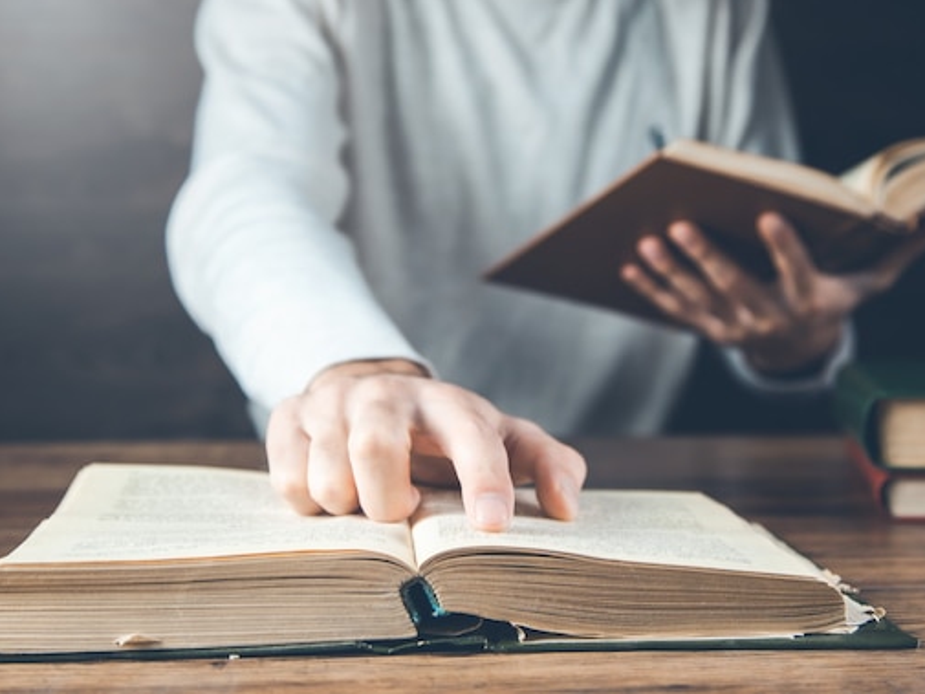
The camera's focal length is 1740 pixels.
What depth would a depth sensor at the camera report for the held open book located at [739, 206]? Use m. A rough figure will do. 0.77 m
So how far away from us is the book page located at [618, 533] in this picture? Use m. A rough figure will do. 0.58 m
What is the Euclidean distance between the book page located at [618, 533] and the held open book located at [739, 206]? Use m. A rough figure will do. 0.23 m
